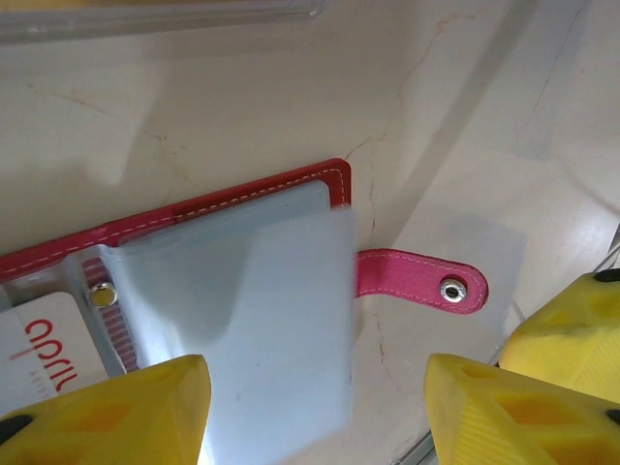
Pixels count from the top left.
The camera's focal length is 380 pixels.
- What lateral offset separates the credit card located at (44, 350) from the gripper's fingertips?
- About 5.9 centimetres left, I think.
